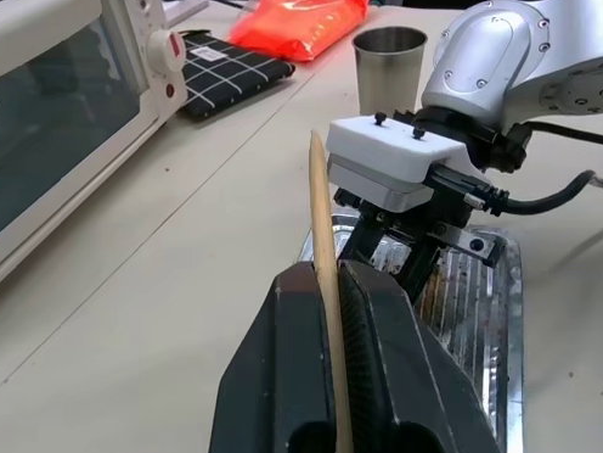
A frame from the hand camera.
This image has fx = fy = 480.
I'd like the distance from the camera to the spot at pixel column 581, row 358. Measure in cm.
24.7 cm
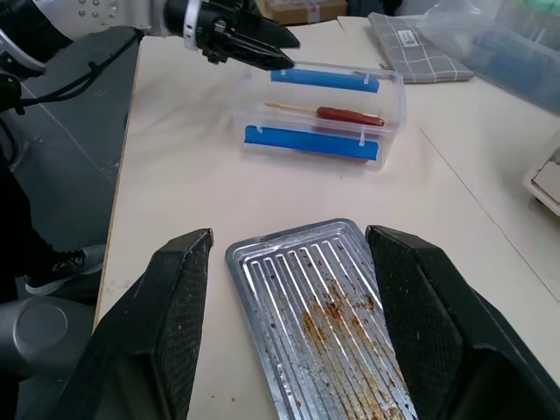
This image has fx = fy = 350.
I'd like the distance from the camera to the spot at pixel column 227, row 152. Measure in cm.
43.2 cm
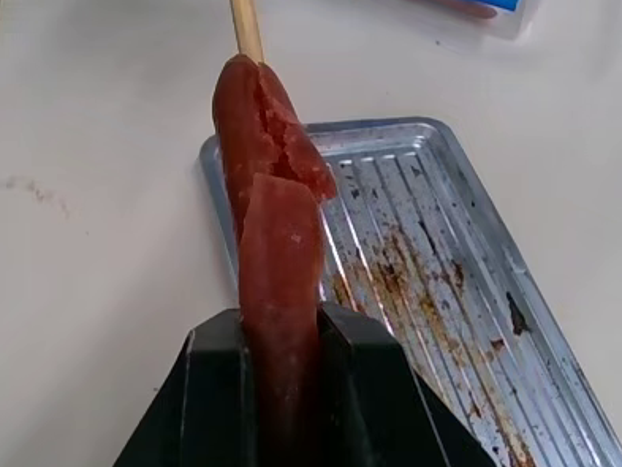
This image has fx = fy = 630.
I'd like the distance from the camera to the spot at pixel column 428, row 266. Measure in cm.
30.0 cm
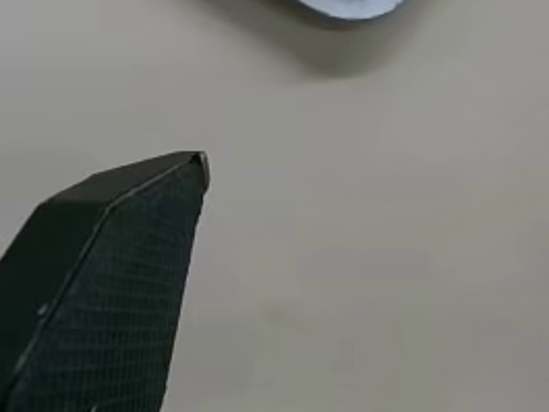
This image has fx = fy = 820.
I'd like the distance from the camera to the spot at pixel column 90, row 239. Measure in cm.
7.4 cm
